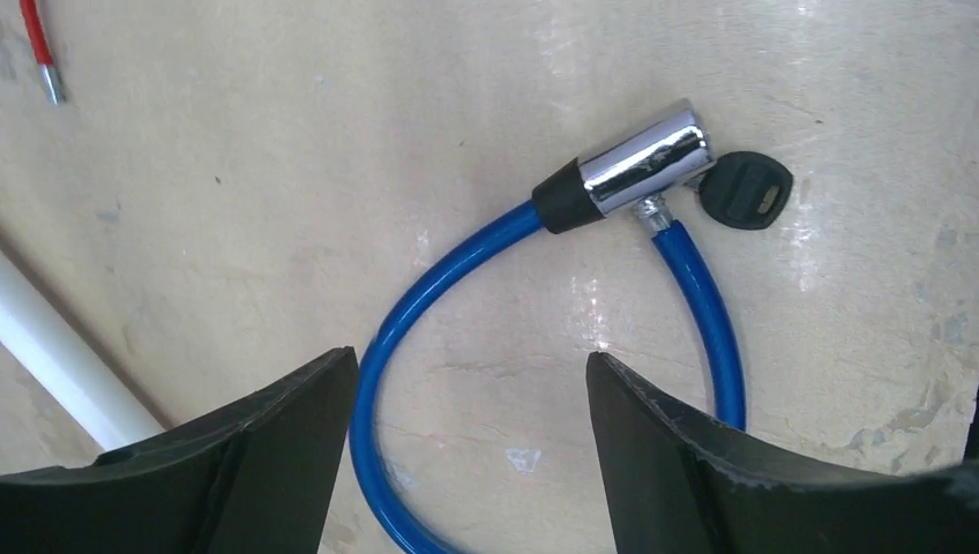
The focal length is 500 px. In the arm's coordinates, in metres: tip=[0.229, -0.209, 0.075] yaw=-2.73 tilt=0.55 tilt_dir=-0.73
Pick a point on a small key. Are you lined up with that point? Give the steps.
Small key: pixel (746, 185)
Spot straight below the gripper: (516, 287)
Error right in the picture ~ 0.081 m
Error up in the picture ~ 0.048 m
Picture right, in the arm's axes = (cos(yaw), sin(yaw)) = (cos(-2.73), sin(-2.73)) = (-0.916, -0.400)
Picture up, in the arm's axes = (-sin(yaw), cos(yaw)) = (0.400, -0.916)
Move = error right * picture right + error up * picture up = 0.081 * (-0.916, -0.400) + 0.048 * (0.400, -0.916) = (-0.055, -0.076) m
New position = tip + move = (0.229, -0.209) + (-0.055, -0.076) = (0.174, -0.285) m
Length of the move = sqrt((-0.055)**2 + (-0.076)**2) = 0.094 m
Lined up (within 0.02 m)? 0.094 >= 0.02, so no
